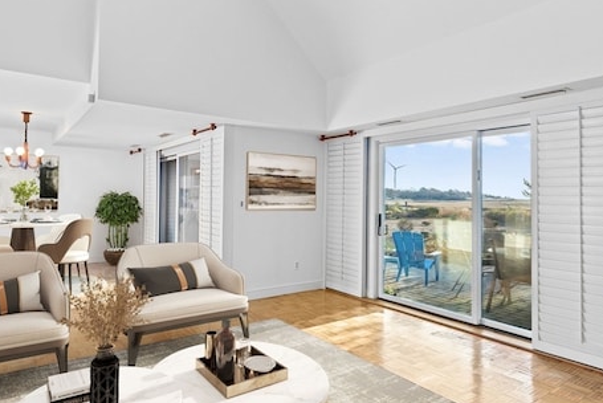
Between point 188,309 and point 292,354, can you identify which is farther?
point 188,309

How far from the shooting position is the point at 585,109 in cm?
363

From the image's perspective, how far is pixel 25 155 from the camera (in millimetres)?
5491

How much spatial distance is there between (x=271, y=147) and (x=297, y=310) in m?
2.15

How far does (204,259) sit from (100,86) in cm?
195

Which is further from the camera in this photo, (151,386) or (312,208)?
(312,208)

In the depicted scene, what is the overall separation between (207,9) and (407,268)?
389cm

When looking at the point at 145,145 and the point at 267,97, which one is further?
the point at 145,145

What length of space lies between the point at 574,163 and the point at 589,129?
11.7 inches

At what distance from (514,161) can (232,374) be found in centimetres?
353

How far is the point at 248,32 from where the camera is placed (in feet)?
15.5

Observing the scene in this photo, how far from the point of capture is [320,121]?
5.48 meters

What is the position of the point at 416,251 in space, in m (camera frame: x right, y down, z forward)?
(1.39, 0.60, 5.21)

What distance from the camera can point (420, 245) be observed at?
5157 millimetres

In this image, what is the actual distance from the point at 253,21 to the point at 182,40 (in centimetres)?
100

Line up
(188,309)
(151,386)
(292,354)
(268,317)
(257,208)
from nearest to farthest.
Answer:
1. (151,386)
2. (292,354)
3. (188,309)
4. (268,317)
5. (257,208)

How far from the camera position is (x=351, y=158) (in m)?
5.74

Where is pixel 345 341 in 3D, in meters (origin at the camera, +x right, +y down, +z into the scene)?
(0.39, 1.31, 3.97)

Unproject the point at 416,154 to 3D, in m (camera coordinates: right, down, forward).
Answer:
(1.40, -0.59, 5.20)

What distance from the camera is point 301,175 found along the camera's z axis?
586cm

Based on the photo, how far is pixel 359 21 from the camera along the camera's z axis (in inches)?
176

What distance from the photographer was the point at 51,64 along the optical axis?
3.83 metres

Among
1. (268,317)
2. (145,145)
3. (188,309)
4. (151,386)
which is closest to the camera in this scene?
(151,386)
